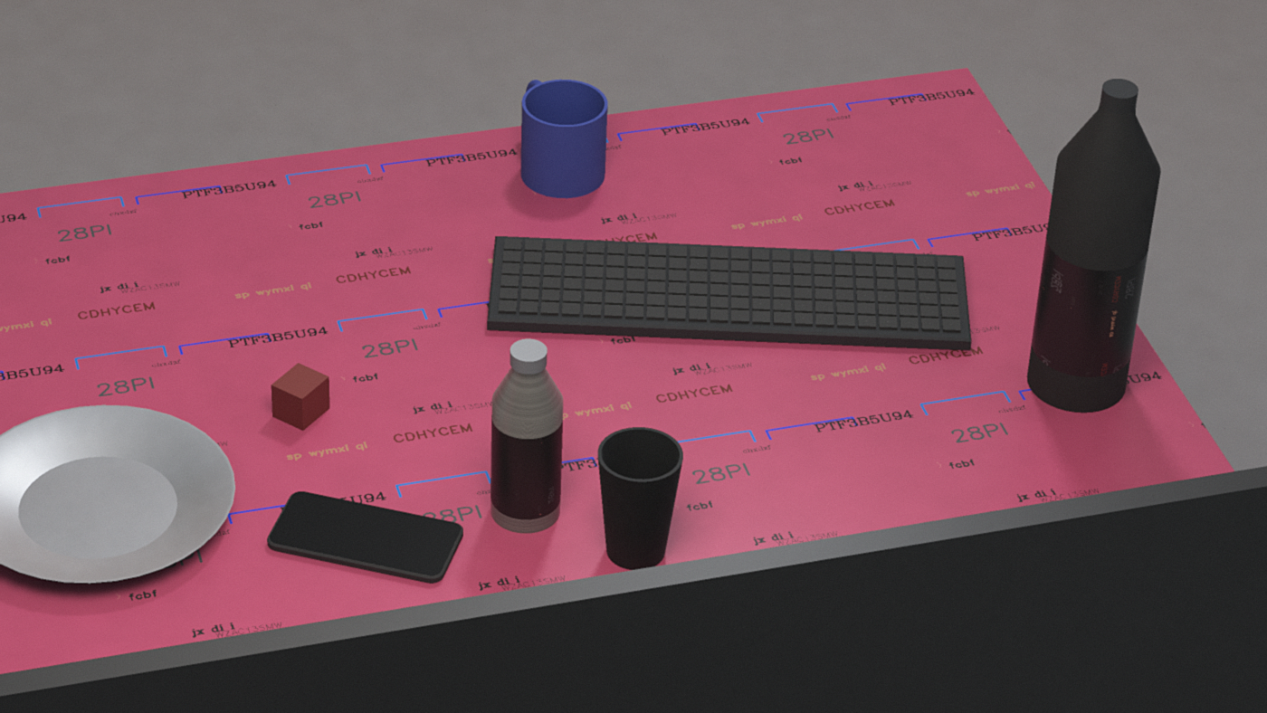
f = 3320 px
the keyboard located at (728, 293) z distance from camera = 3.01 metres
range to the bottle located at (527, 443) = 2.70 metres
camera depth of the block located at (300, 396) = 2.84 metres
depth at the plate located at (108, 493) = 2.78 metres
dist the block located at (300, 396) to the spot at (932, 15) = 2.52 metres
